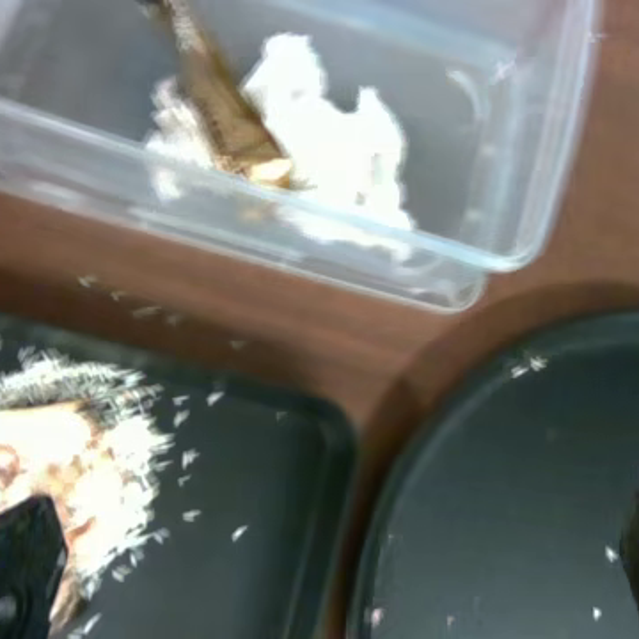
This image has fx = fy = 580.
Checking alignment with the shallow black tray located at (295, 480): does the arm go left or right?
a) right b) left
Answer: b
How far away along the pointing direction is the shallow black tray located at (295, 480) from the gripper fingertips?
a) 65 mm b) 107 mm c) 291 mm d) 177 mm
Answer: d
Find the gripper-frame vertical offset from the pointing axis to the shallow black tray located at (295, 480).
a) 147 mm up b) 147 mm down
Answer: b
